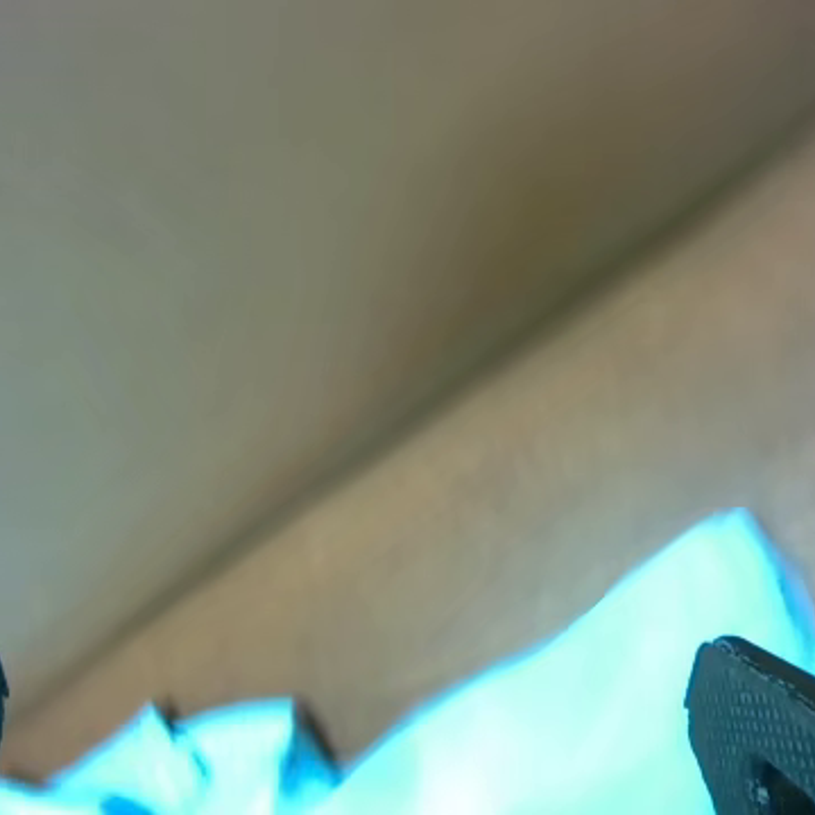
In the gripper's camera frame, the direction toward the blue cloth at 555,736 is down.
The estimated depth of the blue cloth at 555,736 from the camera is 0.35 meters.
The TCP must translate sideways to align with the blue cloth at 555,736, by 0.10 meters right.
